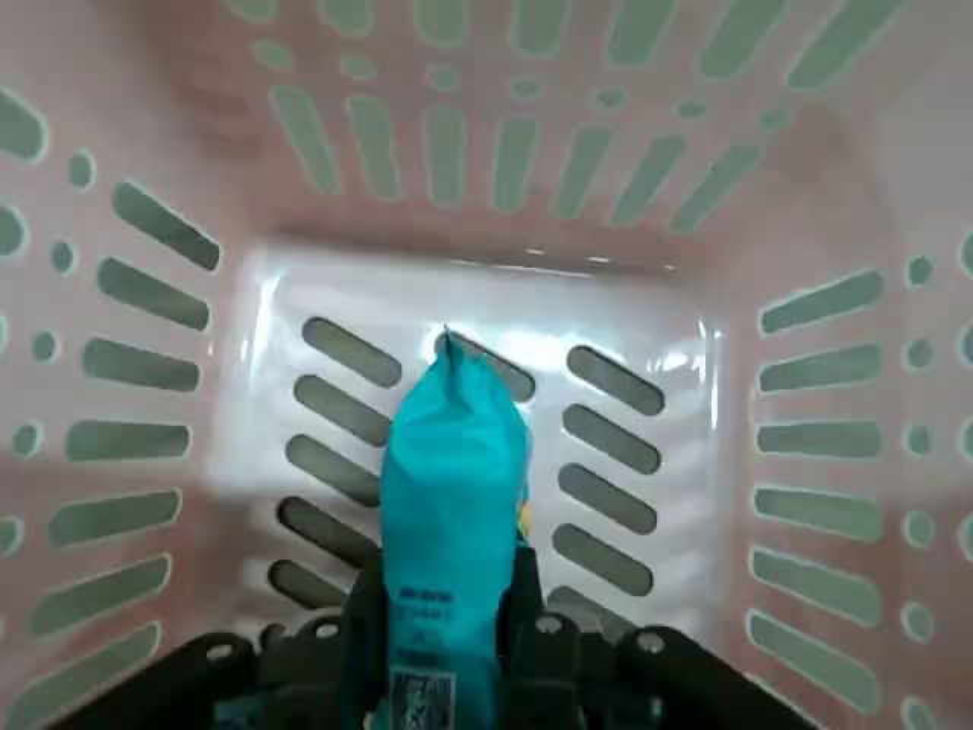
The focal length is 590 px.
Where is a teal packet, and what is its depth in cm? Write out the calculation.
Location: (443, 533)
Edge pixels: (382, 527), (517, 536)
Apparent span = sqrt((517 - 382)**2 + (536 - 527)**2) = 135 px
Physical span ~ 3.0 cm
Depth = focal length * physical span / apparent span = 590 * 3.0 / 135 = 13.1 cm
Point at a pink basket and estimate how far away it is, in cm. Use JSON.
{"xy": [327, 272], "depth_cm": 18.2}
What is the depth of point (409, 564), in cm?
12.8
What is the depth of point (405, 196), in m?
0.164
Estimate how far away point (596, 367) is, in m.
0.183
